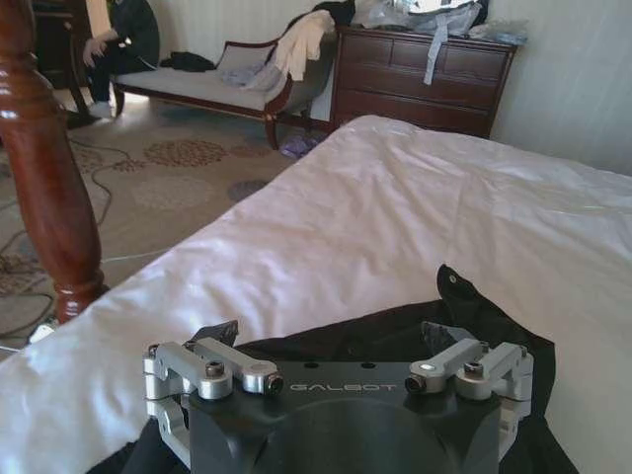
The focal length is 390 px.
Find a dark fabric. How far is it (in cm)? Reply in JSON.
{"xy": [132, 19], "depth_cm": 302.3}
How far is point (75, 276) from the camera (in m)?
0.637
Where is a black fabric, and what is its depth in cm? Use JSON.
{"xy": [385, 336], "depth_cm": 38.6}
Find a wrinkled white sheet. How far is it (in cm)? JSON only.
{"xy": [348, 237], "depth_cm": 68.0}
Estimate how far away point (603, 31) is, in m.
2.547
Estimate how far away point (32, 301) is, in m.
1.363
